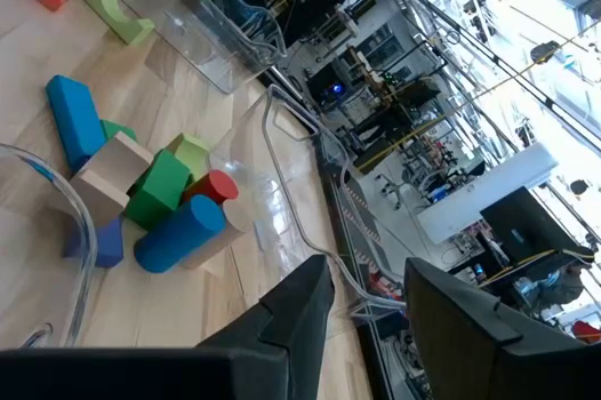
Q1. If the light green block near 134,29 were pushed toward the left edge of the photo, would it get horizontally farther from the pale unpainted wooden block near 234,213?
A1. Yes.

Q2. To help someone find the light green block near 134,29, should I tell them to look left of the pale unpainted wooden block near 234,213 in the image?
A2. Yes.

